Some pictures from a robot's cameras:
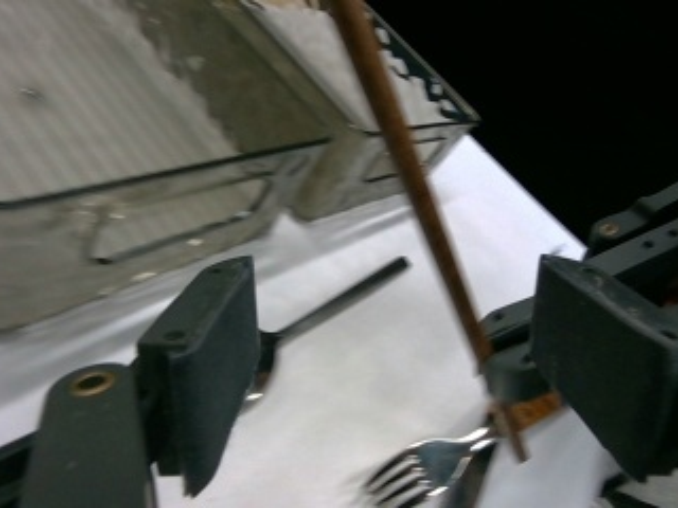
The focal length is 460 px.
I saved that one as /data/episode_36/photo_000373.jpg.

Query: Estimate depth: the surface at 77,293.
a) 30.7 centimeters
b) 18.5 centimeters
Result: b
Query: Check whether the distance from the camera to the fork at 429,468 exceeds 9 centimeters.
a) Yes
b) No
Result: a
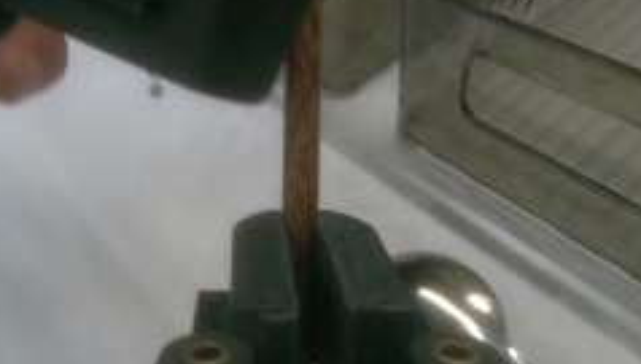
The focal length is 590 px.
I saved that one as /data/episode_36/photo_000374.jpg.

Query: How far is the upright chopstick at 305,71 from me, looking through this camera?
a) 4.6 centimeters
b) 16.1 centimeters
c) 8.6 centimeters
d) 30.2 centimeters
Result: c
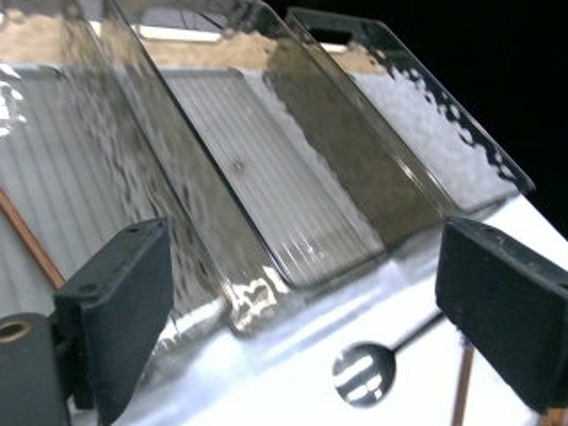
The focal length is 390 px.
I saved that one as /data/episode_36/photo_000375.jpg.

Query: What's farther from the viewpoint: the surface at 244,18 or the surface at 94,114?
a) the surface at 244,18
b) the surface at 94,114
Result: a
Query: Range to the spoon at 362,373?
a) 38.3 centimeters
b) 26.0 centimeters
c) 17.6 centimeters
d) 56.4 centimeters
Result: b
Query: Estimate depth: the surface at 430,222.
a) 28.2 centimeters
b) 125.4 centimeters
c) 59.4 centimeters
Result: a
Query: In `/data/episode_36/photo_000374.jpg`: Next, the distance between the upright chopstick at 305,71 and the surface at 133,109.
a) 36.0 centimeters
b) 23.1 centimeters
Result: b
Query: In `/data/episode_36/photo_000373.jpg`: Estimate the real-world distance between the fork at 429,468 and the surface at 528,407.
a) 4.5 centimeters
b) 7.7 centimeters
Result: b
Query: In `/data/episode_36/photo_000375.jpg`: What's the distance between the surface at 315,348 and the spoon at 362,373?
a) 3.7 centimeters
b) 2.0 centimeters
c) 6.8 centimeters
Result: a
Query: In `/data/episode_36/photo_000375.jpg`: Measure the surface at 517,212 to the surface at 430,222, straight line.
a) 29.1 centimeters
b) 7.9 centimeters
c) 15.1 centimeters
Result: a
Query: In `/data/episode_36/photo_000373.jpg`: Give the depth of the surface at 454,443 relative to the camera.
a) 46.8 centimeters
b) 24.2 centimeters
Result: b
